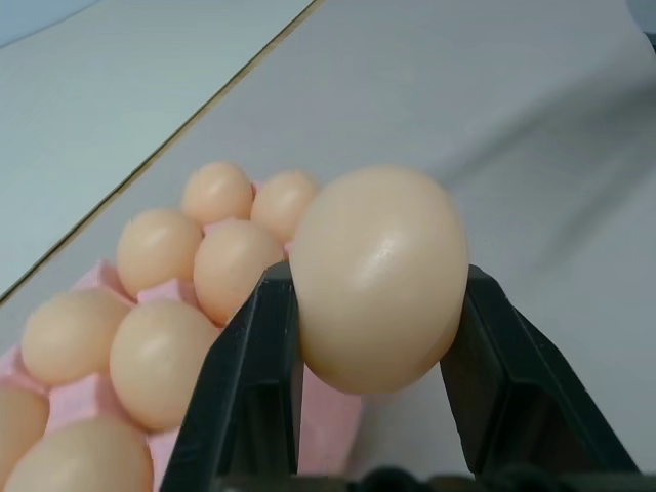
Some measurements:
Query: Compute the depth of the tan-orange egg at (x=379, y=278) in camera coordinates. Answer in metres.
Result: roughly 0.069m
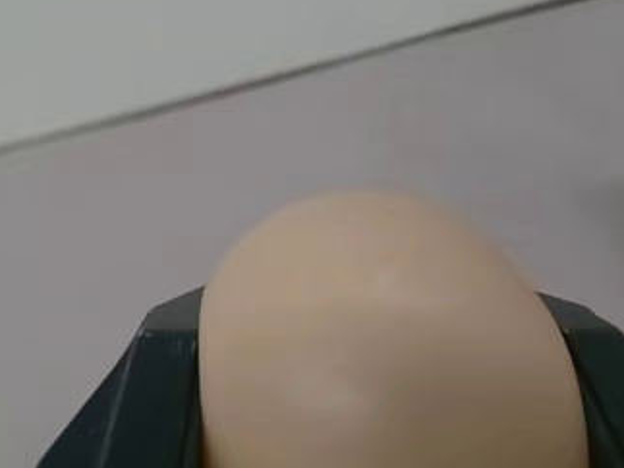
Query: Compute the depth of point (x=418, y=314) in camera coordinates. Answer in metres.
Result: roughly 0.067m
